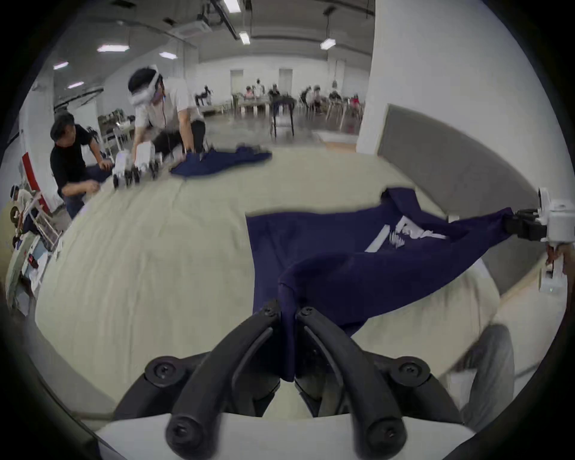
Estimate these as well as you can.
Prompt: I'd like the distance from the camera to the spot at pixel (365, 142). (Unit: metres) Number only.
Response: 1.236

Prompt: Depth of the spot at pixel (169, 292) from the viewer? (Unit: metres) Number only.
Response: 0.286

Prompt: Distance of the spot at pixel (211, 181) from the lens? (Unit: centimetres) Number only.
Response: 59.5

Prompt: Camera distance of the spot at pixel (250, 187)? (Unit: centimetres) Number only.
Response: 57.4

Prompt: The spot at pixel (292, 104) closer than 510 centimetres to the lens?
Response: yes

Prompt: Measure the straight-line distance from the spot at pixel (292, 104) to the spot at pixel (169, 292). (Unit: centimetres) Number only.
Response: 308.7

